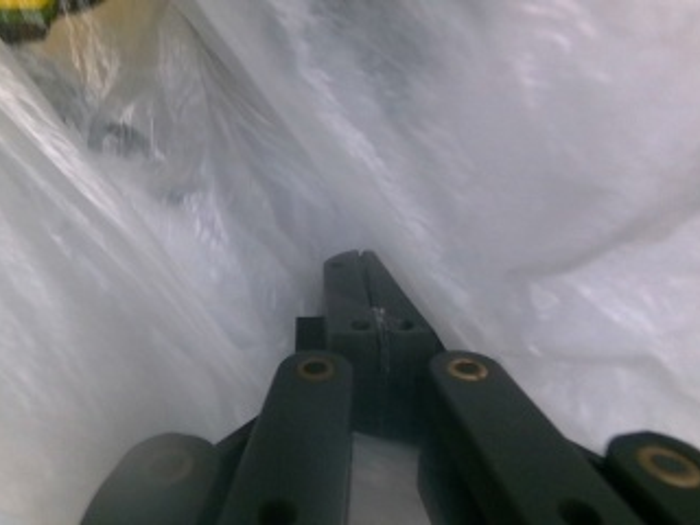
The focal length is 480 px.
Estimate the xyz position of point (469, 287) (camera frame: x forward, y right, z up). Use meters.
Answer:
(0.159, 0.039, -0.008)

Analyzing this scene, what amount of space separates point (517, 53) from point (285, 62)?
0.262 ft

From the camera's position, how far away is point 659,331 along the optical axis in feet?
0.566

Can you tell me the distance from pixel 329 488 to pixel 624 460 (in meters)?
0.036

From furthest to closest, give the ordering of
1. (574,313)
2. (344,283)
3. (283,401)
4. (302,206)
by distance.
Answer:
1. (574,313)
2. (302,206)
3. (344,283)
4. (283,401)

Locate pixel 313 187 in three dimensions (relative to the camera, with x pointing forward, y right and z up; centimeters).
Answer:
(14.1, -1.1, 2.2)

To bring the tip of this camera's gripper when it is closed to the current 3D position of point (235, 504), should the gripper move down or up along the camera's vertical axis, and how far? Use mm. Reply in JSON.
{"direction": "down", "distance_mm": 18}

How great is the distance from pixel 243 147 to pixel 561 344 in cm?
12.6

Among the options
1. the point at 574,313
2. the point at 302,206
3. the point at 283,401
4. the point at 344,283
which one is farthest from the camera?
the point at 574,313

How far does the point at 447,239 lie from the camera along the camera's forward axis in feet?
0.506

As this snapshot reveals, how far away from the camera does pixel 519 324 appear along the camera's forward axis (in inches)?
6.53

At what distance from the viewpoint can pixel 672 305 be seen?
0.568 feet

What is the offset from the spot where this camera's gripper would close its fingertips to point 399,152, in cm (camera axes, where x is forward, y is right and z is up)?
(3.7, 1.4, 4.1)

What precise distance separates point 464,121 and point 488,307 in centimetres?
6.2

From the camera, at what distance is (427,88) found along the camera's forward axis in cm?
15.6

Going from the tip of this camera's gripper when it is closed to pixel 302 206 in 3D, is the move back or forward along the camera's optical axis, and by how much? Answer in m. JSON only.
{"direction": "forward", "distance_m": 0.027}

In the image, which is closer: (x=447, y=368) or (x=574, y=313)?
(x=447, y=368)

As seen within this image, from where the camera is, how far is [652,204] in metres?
0.169

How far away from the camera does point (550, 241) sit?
0.530ft

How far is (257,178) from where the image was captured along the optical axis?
140 millimetres

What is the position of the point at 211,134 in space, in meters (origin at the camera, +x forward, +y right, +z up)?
(0.141, -0.042, 0.039)

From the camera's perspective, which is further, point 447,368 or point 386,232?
point 386,232

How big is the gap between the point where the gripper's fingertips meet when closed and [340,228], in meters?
0.033

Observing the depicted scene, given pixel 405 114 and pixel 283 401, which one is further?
pixel 405 114

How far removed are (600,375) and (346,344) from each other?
128 millimetres

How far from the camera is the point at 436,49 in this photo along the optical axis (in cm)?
15.9

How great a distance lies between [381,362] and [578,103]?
134 millimetres
